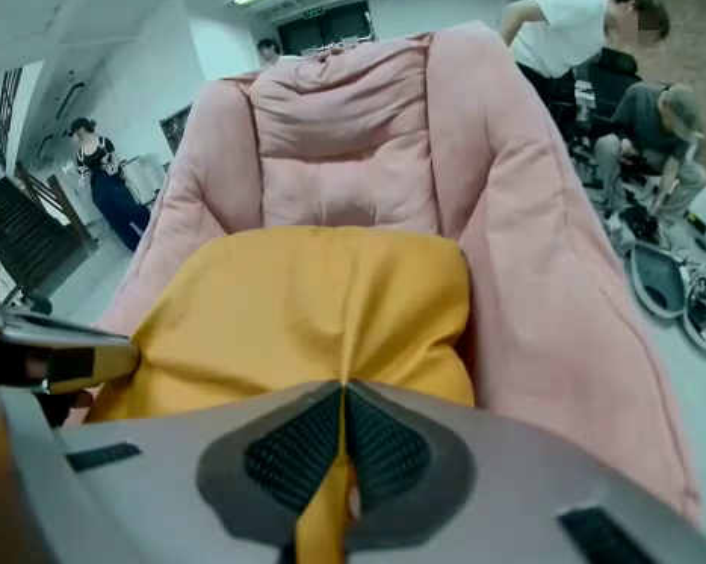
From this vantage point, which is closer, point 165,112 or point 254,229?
point 254,229

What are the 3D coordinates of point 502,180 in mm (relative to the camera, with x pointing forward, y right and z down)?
(224, 175, -115)

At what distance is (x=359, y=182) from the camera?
0.390 meters

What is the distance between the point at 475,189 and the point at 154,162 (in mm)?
4074

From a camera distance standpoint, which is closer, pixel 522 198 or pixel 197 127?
pixel 522 198

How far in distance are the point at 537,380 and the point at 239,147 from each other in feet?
1.806

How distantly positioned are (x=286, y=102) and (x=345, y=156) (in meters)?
0.161

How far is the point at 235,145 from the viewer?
0.374 metres

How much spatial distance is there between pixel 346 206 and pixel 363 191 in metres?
0.041

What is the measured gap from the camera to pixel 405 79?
1.045 feet

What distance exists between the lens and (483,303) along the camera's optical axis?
21.4cm

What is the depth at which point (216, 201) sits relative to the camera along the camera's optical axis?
0.370 metres

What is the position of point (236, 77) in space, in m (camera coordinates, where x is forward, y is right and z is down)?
(0.371, -0.265, -0.463)

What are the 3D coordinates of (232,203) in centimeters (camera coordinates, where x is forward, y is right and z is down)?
(38.5, -22.9, -14.7)

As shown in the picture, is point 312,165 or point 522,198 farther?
point 312,165

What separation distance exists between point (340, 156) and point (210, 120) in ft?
0.907

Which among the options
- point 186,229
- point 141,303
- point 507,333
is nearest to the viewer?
point 507,333

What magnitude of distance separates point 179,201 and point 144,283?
15.6 centimetres

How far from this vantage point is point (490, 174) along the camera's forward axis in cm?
24.4

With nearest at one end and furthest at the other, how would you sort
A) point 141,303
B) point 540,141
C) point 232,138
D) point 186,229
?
point 540,141 < point 141,303 < point 186,229 < point 232,138

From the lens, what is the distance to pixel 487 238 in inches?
8.66

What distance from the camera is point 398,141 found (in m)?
0.358

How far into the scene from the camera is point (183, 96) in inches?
73.73
